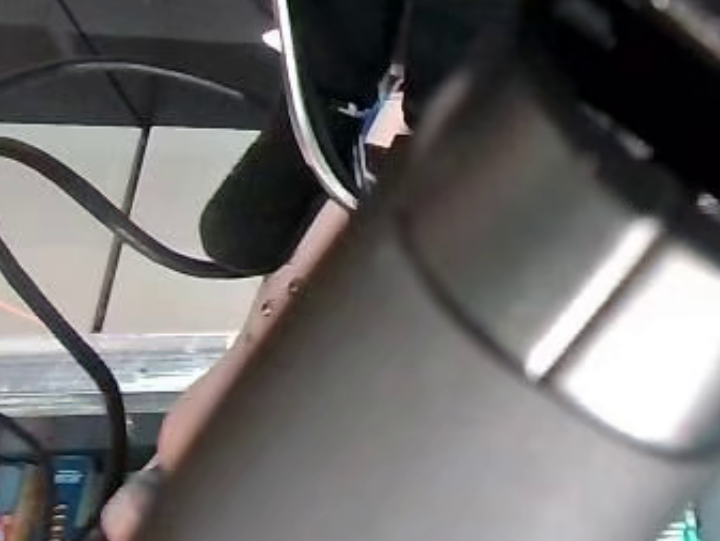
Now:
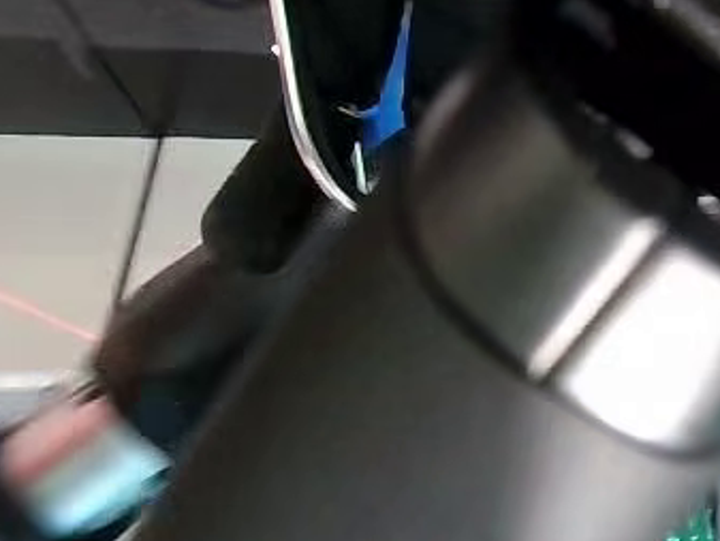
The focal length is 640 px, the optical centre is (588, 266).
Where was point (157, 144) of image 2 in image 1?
[143, 133]
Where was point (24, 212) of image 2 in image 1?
[13, 198]
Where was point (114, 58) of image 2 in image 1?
[103, 46]
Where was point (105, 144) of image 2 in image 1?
[91, 132]
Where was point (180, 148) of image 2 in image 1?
[167, 137]
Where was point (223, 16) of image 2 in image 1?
[214, 5]
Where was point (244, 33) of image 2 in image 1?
[234, 22]
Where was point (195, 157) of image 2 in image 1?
[182, 146]
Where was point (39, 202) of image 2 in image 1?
[28, 188]
